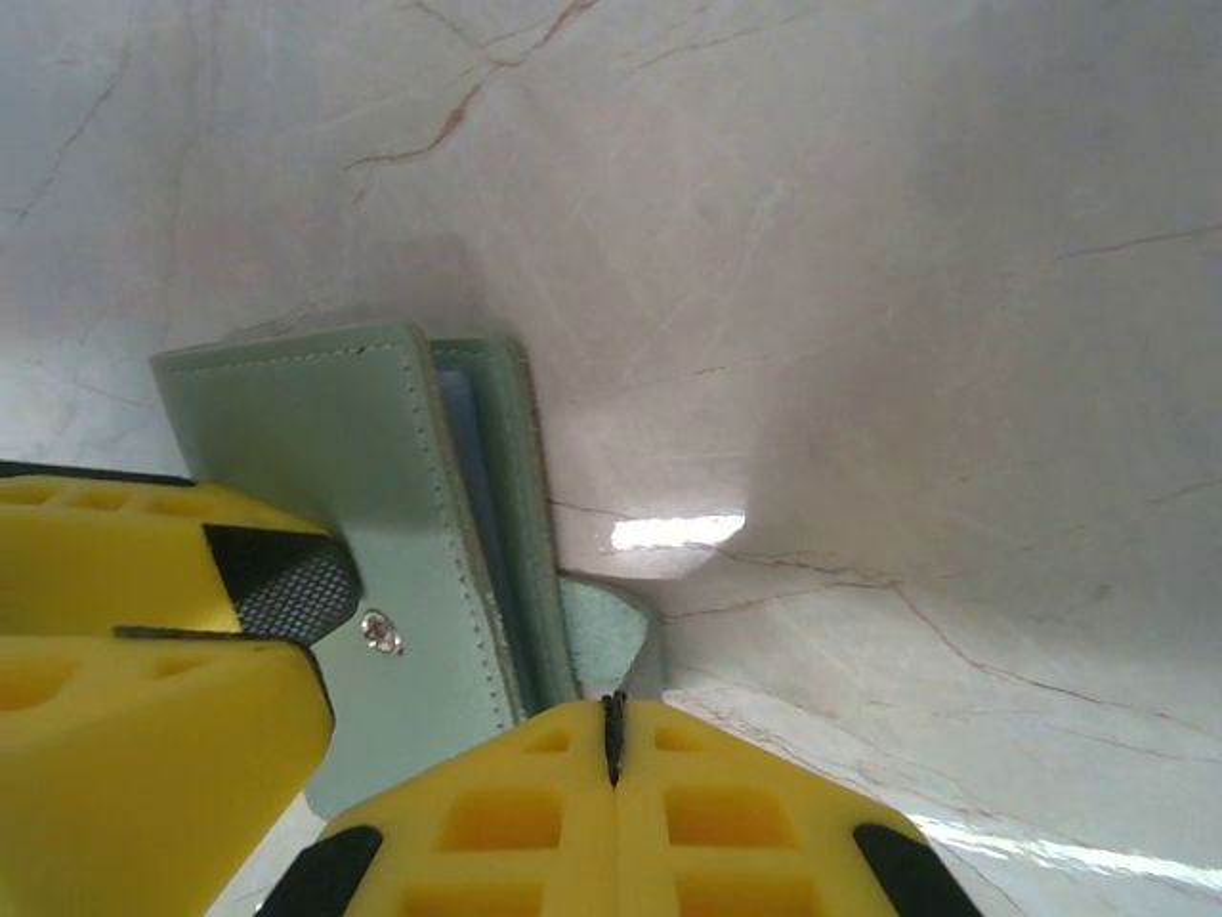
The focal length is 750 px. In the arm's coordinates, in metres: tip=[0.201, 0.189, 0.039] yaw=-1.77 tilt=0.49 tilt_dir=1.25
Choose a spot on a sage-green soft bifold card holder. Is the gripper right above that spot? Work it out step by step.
Sage-green soft bifold card holder: at (375, 430)
Where the gripper would land: (706, 613)
Gap right in the picture: about -0.047 m
Gap up in the picture: about 0.029 m
Picture right, in the arm's axes = (cos(yaw), sin(yaw)) = (cos(-1.77), sin(-1.77)) = (-0.198, -0.980)
Picture up, in the arm's axes = (-sin(yaw), cos(yaw)) = (0.980, -0.198)
Move = gap right * picture right + gap up * picture up = -0.047 * (-0.198, -0.980) + 0.029 * (0.980, -0.198) = (0.038, 0.040) m
New position = tip + move = (0.201, 0.189) + (0.038, 0.040) = (0.239, 0.229) m
Distance to move = sqrt(0.038^2 + 0.040^2) = 0.055 m
Lined up (within 0.02 m)? 0.055 >= 0.02, so no
